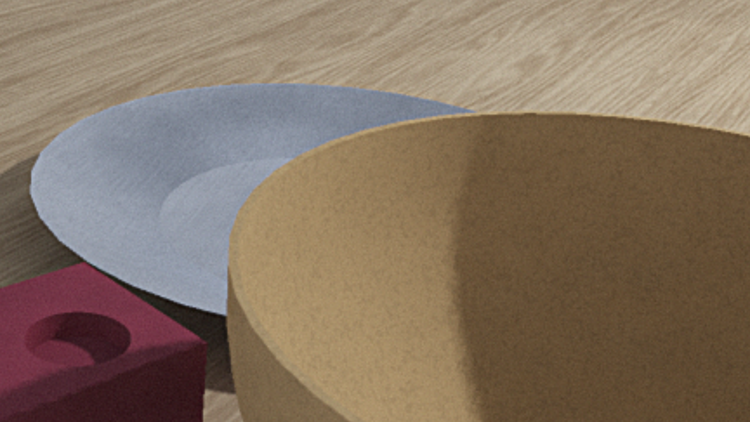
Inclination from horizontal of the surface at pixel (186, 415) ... 90 deg
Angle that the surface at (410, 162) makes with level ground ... 87 deg
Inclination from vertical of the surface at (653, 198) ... 8 deg
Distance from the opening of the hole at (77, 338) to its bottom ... 0.8 cm
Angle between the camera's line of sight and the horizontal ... 24 deg
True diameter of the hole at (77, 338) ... 2.9 cm
